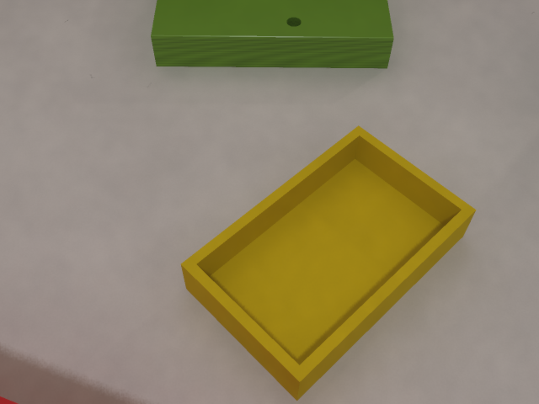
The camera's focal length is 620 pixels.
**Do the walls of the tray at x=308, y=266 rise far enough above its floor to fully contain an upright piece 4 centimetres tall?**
no

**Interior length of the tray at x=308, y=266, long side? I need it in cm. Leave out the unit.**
12

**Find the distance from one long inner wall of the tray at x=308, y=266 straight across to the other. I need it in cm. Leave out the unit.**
7

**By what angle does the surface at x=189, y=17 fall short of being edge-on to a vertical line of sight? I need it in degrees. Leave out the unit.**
90

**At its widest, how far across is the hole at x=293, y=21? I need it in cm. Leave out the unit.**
1

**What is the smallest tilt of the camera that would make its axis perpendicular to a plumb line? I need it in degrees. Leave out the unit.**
55

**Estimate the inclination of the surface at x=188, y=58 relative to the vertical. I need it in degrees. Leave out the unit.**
0

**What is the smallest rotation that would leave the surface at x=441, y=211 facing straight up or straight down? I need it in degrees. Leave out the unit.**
90

